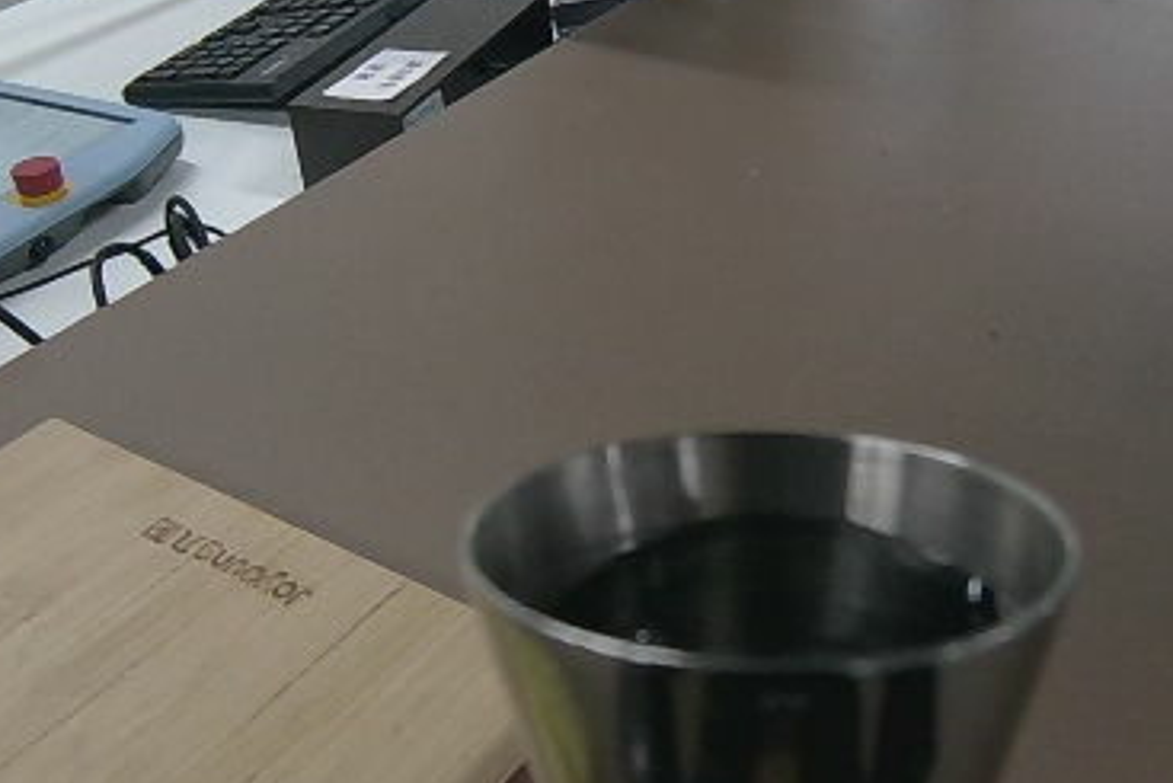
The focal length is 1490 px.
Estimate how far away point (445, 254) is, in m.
0.657
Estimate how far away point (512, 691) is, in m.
0.112
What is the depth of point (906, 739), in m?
0.102
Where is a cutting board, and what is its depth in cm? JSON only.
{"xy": [100, 746], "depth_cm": 39.8}
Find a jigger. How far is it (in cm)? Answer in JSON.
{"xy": [775, 714], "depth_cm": 9.9}
